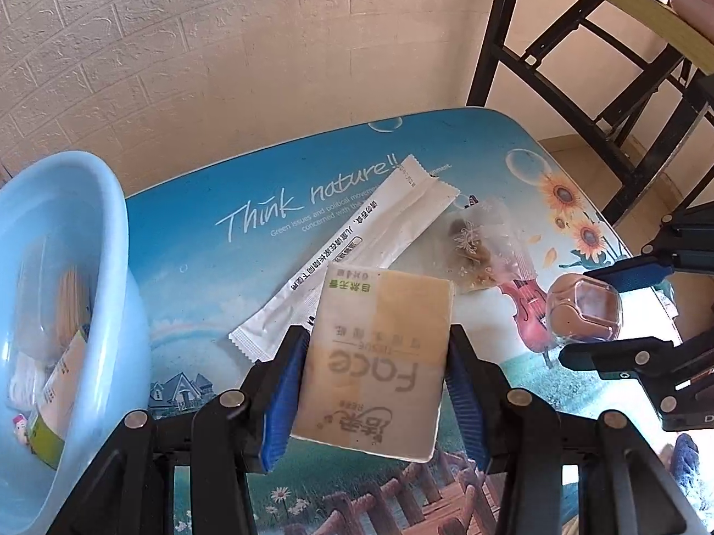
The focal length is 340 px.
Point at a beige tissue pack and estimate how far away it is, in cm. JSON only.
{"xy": [371, 386], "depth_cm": 9.8}
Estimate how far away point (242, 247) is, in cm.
22.5
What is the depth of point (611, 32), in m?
0.691
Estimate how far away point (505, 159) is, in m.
0.290
